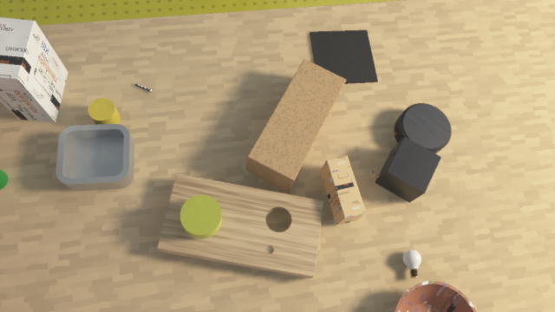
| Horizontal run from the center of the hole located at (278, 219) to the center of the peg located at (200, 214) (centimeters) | 10.8 cm |
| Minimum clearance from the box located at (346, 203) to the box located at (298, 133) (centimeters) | 2.8 cm |
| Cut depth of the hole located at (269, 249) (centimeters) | 0.4 cm |
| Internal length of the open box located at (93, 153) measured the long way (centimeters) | 8.1 cm |
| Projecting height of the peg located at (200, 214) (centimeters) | 3.0 cm |
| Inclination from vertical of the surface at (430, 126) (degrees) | 90 degrees |
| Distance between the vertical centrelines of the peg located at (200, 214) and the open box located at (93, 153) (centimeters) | 18.1 cm |
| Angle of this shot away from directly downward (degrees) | 21 degrees |
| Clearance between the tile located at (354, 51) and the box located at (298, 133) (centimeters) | 0.5 cm |
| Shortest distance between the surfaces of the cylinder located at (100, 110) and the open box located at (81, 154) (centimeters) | 0.6 cm |
